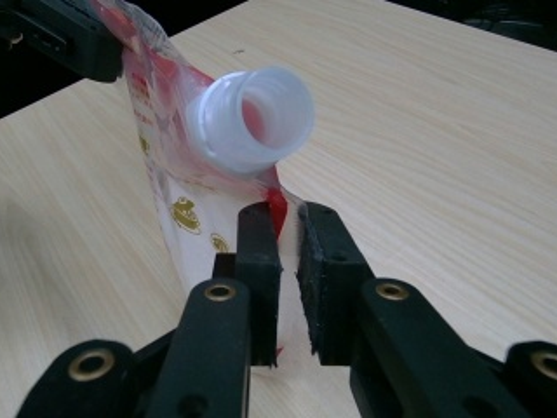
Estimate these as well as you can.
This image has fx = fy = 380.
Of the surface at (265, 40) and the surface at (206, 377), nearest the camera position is the surface at (206, 377).
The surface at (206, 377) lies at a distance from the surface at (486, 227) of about 28 cm.
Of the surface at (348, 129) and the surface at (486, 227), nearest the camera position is the surface at (486, 227).
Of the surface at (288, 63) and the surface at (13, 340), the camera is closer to the surface at (13, 340).
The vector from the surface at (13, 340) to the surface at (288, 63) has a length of 38 cm.
